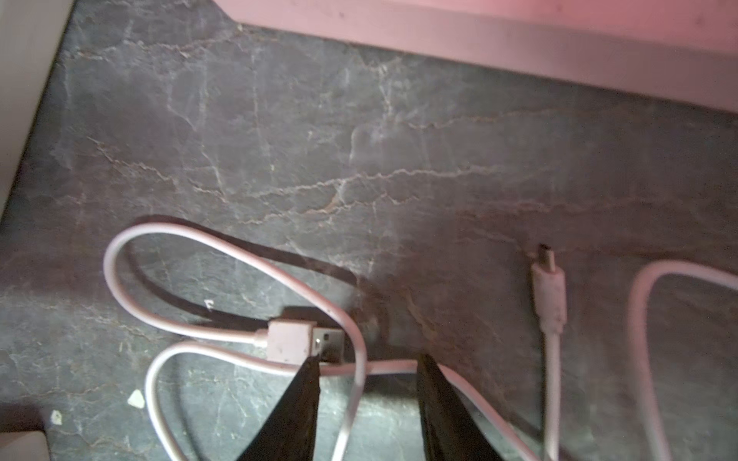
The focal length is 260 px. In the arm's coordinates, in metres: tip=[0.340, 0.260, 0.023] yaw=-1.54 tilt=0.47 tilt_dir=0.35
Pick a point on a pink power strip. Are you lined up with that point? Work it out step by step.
Pink power strip: pixel (479, 43)
Going straight down, the gripper lands at: (369, 358)
Offset right in the picture ≈ 0.037 m
Offset up in the picture ≈ 0.104 m
Picture right, in the arm's axes = (cos(yaw), sin(yaw)) = (cos(-1.54), sin(-1.54)) = (0.031, -1.000)
Picture up, in the arm's axes = (-sin(yaw), cos(yaw)) = (1.000, 0.031)
Move = offset right · picture right + offset up · picture up = 0.037 · (0.031, -1.000) + 0.104 · (1.000, 0.031) = (0.105, -0.034) m
New position = tip + move = (0.340, 0.260) + (0.105, -0.034) = (0.445, 0.226) m
Distance to move = √(0.105² + (-0.034)²) = 0.110 m
Lined up (within 0.02 m)? 0.110 ≥ 0.02, so no
